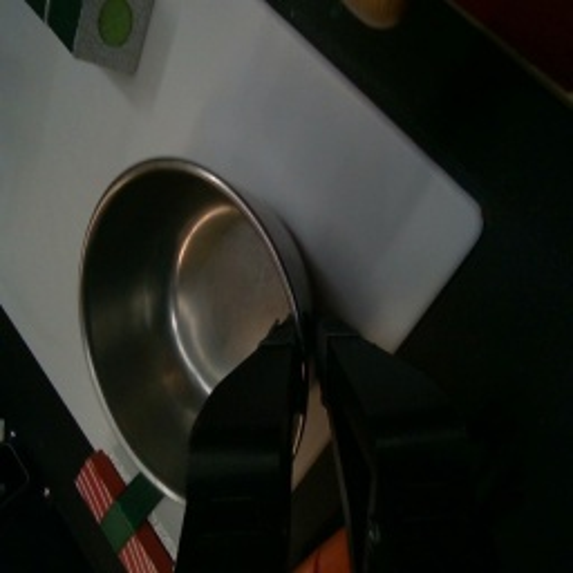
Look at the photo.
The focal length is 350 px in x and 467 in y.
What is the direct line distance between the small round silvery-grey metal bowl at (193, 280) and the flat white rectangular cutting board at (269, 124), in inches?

2.6

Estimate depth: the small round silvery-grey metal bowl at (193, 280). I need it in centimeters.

17.3

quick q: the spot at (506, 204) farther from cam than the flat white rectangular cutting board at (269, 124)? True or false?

False

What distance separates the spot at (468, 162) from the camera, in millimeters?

127

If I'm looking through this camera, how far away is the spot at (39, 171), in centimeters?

24.3

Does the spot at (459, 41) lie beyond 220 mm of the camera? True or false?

False

